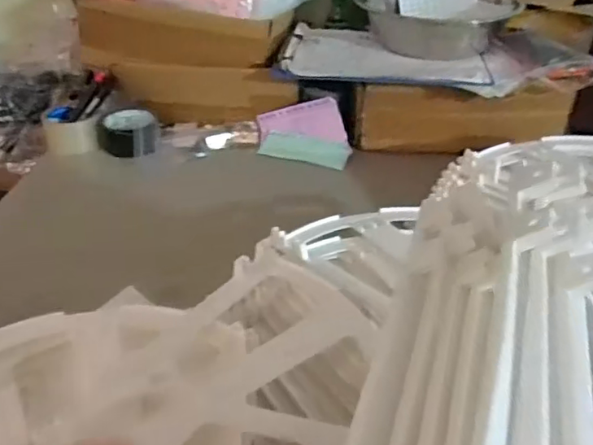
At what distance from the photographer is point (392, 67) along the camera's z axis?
76.4 cm

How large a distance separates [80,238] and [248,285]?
11.42 inches

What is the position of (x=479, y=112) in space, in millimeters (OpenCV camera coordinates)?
(255, -154, 777)

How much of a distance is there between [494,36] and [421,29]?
11.9 centimetres

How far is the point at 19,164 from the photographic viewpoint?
890mm

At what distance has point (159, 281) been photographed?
2.045 feet

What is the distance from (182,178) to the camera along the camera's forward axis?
30.60 inches

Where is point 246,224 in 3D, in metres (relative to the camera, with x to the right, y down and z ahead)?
(-0.065, 0.002, 0.707)

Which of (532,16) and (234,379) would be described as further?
(532,16)

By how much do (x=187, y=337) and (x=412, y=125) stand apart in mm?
519

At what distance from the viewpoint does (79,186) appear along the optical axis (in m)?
0.726

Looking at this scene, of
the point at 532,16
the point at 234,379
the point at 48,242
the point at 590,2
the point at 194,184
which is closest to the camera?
the point at 234,379

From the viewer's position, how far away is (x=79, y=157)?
807 millimetres

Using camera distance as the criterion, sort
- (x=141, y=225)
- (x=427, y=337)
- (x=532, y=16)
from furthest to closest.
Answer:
(x=532, y=16), (x=141, y=225), (x=427, y=337)

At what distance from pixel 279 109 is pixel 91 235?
35.8 cm

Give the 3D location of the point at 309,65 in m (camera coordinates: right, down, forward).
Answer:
(0.019, -0.226, 0.786)

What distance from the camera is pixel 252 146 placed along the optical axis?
2.776ft

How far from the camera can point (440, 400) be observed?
0.242m

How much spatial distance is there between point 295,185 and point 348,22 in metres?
0.392

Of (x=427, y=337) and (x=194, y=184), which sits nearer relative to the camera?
(x=427, y=337)

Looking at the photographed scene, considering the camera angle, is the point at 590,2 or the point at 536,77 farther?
the point at 590,2

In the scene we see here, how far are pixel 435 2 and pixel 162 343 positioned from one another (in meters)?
0.757

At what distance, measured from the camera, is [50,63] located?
36.05 inches
